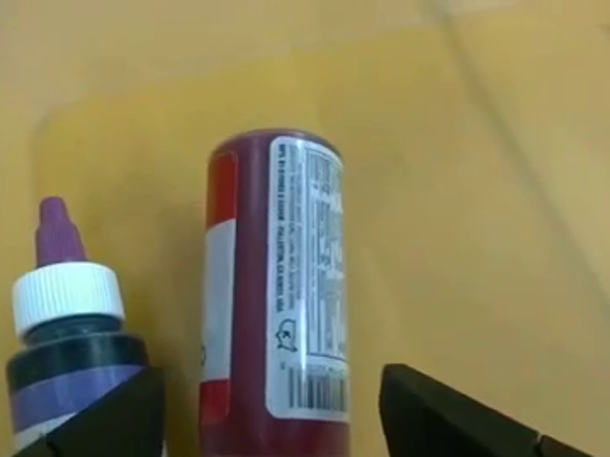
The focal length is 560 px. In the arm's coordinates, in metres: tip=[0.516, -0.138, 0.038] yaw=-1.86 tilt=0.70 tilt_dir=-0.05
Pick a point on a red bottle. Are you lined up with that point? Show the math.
Red bottle: pixel (276, 333)
Going straight down, the gripper lands at: (291, 404)
Offset right in the image ≈ -0.003 m
Offset up in the image ≈ 0.014 m
Image right, in the arm's axes = (cos(yaw), sin(yaw)) = (cos(-1.86), sin(-1.86)) = (-0.285, -0.958)
Image up, in the arm's axes = (-sin(yaw), cos(yaw)) = (0.958, -0.285)
Move = offset right · image right + offset up · image up = -0.003 · (-0.285, -0.958) + 0.014 · (0.958, -0.285) = (0.014, -0.001) m
Target = tip + move = (0.516, -0.138) + (0.014, -0.001) = (0.530, -0.139) m
Length of the move = √(0.014² + (-0.001)²) = 0.014 m
Lined up (within 0.02 m)? 0.014 < 0.02, so yes
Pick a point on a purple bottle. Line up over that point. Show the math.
Purple bottle: pixel (77, 347)
Going straight down, the gripper lands at: (291, 404)
Offset right in the image ≈ -0.050 m
Offset up in the image ≈ 0.014 m
Image right, in the arm's axes = (cos(yaw), sin(yaw)) = (cos(-1.86), sin(-1.86)) = (-0.285, -0.958)
Image up, in the arm's axes = (-sin(yaw), cos(yaw)) = (0.958, -0.285)
Move = offset right · image right + offset up · image up = -0.050 · (-0.285, -0.958) + 0.014 · (0.958, -0.285) = (0.028, 0.044) m
Target = tip + move = (0.516, -0.138) + (0.028, 0.044) = (0.544, -0.094) m
Length of the move = √(0.028² + 0.044²) = 0.052 m
Lined up before moving (within 0.02 m)? 0.052 ≥ 0.02, so no
